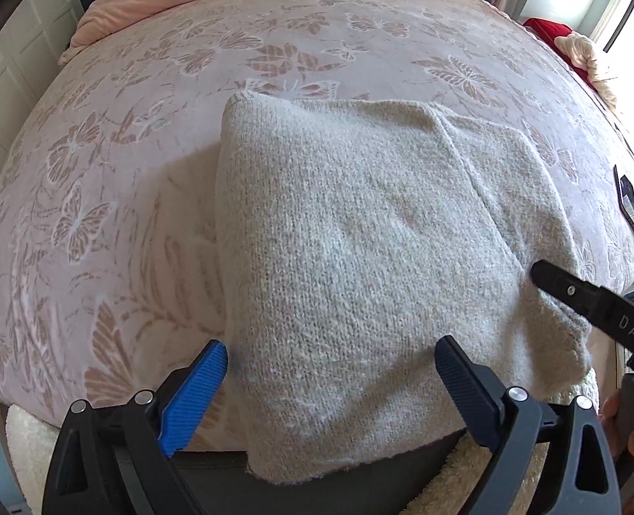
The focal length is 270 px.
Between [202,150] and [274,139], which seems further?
[202,150]

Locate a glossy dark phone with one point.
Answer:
(627,197)

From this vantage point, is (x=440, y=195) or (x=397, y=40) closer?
(x=440, y=195)

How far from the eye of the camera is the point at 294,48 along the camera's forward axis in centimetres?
29.9

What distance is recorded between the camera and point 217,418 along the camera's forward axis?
15.8cm

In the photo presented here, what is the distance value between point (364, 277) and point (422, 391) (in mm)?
60

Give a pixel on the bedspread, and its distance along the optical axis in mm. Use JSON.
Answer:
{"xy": [124, 161], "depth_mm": 229}

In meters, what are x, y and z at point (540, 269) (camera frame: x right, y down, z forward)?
(0.139, 0.007, 0.125)

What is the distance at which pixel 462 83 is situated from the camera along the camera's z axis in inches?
11.23

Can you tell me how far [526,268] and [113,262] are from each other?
317mm

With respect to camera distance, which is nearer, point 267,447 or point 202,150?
point 267,447

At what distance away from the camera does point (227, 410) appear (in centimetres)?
15.9

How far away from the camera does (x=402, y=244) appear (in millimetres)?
127

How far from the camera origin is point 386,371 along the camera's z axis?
0.106 meters

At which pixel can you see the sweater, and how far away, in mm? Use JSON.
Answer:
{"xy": [364, 257], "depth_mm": 122}

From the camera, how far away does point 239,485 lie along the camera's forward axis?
0.148 metres

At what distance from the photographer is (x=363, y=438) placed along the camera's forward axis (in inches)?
3.87

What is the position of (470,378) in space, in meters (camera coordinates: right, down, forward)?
(0.052, 0.041, 0.074)

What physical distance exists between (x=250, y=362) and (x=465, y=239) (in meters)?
0.125

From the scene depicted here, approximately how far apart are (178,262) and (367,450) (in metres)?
0.178
